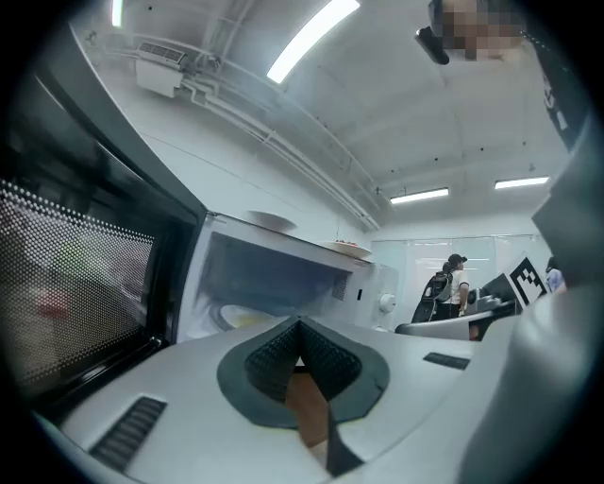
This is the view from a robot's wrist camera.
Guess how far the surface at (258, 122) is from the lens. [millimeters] 1677
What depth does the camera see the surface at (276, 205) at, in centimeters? 242.2
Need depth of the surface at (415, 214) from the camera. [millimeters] 3164
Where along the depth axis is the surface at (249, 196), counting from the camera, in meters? 2.137
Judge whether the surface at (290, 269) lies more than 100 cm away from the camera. No.
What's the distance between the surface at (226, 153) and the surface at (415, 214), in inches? 174.9
